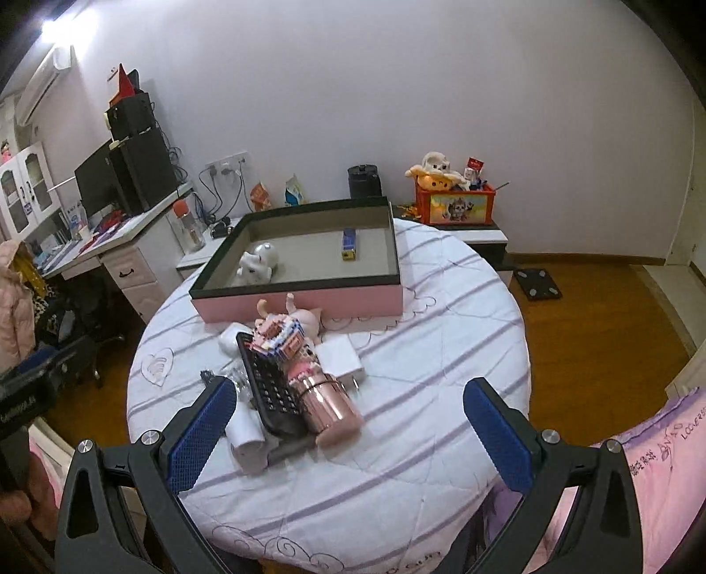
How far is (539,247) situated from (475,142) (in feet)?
2.60

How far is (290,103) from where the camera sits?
3.096ft

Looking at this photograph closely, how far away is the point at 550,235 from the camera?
128.3 centimetres

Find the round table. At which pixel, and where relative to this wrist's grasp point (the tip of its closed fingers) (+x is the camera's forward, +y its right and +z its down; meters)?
(441, 336), offset (0.160, 0.103, 0.001)

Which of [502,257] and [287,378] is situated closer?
[287,378]

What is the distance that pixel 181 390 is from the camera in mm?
276

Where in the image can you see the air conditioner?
(42, 84)

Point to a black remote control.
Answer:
(269, 389)

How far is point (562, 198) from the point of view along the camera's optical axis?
1108 mm

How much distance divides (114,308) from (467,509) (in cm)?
234.4

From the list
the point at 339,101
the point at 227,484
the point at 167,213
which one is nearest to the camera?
the point at 227,484

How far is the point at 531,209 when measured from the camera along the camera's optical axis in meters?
1.19

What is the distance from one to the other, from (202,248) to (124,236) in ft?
1.34

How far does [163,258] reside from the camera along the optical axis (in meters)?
1.00

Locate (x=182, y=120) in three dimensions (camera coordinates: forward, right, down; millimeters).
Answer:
(940, -828, -909)

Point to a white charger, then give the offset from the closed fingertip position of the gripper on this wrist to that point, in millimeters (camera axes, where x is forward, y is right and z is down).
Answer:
(342,358), offset (138, -6, 19)

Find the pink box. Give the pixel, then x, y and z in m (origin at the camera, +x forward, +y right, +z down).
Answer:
(305, 300), at (0.318, -0.050, -0.002)

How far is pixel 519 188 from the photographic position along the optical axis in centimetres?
112.3

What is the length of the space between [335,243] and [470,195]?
80.0 centimetres

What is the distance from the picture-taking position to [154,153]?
0.90 meters

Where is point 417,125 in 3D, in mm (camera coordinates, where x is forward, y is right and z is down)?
(990, 307, -780)

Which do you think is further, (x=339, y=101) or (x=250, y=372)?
(x=339, y=101)

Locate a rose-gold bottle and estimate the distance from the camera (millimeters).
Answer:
(329,409), 208 millimeters
